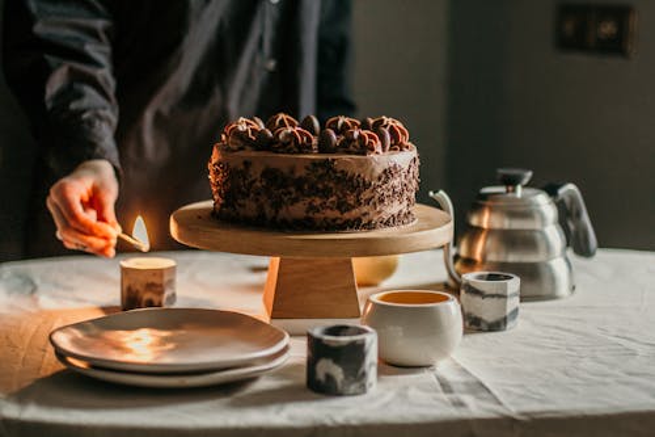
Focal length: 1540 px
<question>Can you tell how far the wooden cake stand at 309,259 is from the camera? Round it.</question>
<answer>Approx. 157 centimeters.</answer>
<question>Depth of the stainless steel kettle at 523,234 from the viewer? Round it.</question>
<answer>Approx. 166 centimeters.</answer>
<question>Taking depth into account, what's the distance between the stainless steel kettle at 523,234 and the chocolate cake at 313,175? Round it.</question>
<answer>Approx. 28 centimeters.</answer>
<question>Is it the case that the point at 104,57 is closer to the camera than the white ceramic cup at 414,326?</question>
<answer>No.</answer>
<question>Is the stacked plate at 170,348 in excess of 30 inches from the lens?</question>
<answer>Yes.</answer>
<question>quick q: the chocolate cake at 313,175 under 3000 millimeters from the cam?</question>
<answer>Yes.</answer>
